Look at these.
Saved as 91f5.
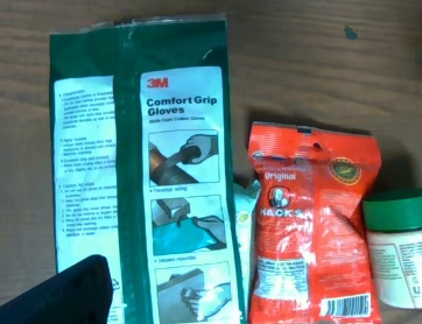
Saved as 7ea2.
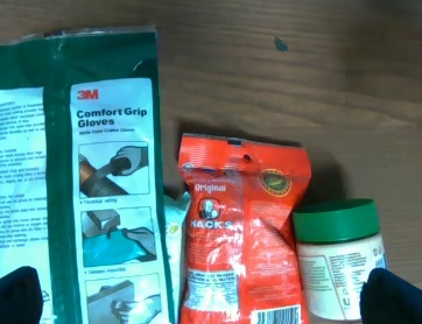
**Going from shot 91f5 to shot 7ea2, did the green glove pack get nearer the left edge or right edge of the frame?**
left edge

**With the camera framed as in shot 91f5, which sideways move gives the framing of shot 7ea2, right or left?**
right

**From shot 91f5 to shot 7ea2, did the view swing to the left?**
no

